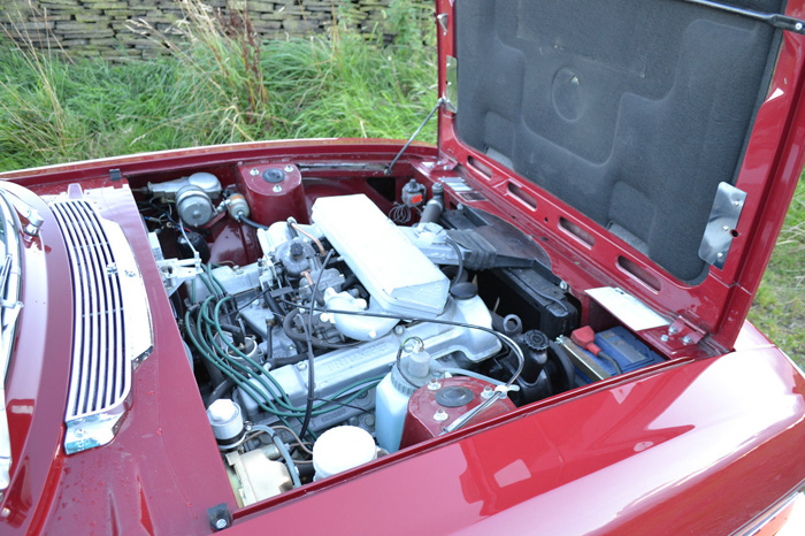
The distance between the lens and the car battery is 5.2 ft.
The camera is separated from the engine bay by 5.4 ft.
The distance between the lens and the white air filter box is 5.7 ft.
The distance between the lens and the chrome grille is 4.6 ft.
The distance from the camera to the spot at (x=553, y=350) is 5.3 ft.
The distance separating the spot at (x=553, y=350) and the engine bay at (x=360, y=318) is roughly 1.3 ft.
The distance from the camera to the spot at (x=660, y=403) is 4.5 ft.
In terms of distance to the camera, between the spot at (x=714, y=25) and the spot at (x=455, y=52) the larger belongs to the spot at (x=455, y=52).
